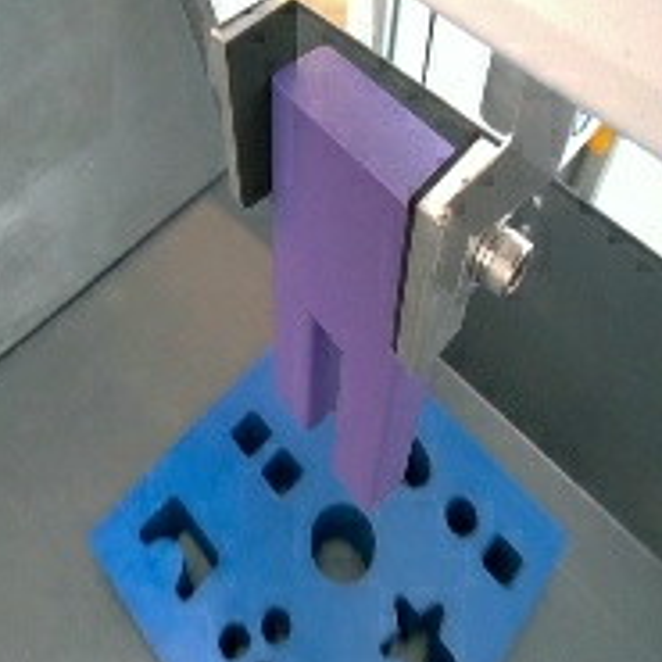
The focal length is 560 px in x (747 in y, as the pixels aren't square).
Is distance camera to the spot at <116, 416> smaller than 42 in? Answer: yes
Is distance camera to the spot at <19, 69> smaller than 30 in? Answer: yes
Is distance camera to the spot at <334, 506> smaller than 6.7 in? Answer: no
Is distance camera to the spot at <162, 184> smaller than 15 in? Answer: no
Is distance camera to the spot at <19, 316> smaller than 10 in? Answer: no
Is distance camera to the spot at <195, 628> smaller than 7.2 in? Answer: no
